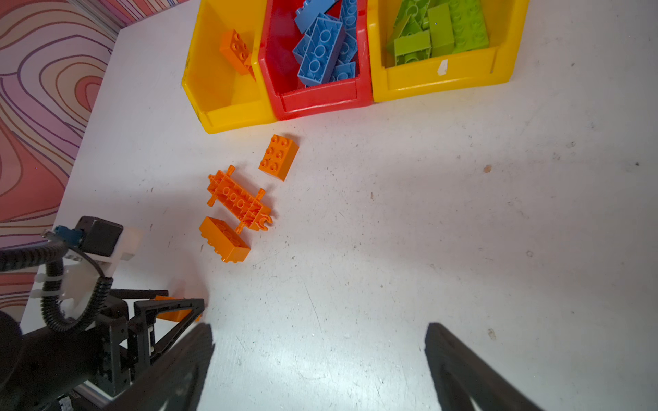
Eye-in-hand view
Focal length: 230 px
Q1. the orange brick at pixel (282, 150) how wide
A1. 3.7 cm

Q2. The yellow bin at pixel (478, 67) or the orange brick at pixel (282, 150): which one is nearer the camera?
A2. the yellow bin

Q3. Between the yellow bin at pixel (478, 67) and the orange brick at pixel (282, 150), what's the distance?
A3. 21.4 cm

